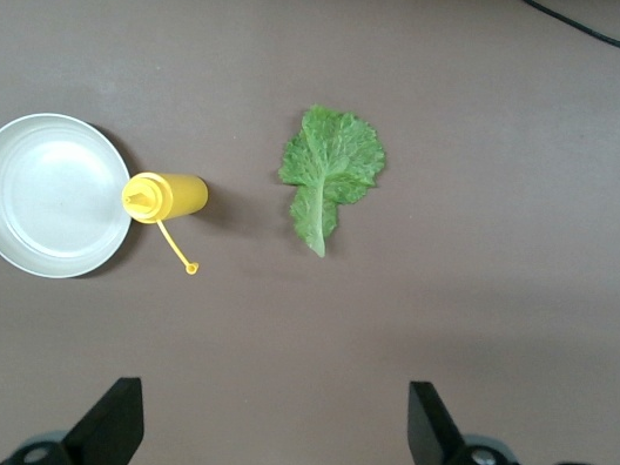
If a visual-servo error is the green lettuce leaf's pixel position minus the yellow squeeze bottle at pixel (154, 197)'s, does the x part of that error point left or right? Answer: Right
If the wrist camera rolled 180 degrees about its lens axis, on which side of the green lettuce leaf would the yellow squeeze bottle at pixel (154, 197) appear, left or right? Answer: Right
